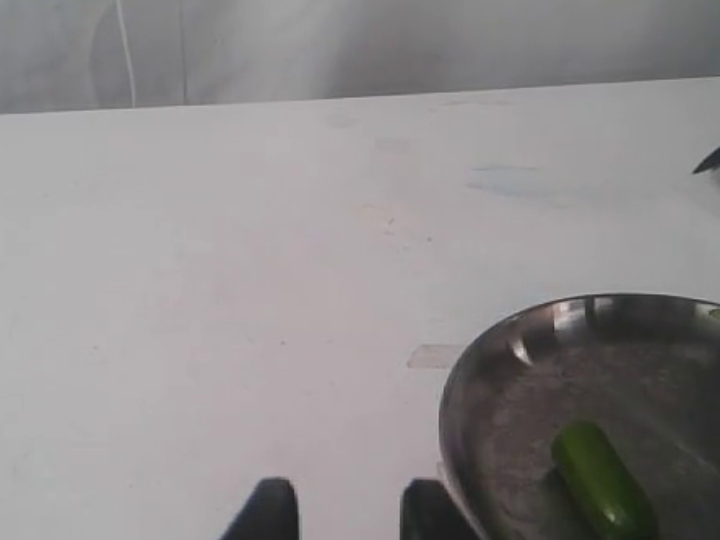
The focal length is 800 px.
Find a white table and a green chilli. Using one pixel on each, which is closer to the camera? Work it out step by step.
White table: pixel (117, 295), depth ≈ 44.9 cm
Green chilli: pixel (603, 487), depth ≈ 31.5 cm
Comparison: 31.5 < 44.9
Closer: green chilli
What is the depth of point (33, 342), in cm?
40.7
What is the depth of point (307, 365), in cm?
40.0
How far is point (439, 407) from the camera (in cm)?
36.3
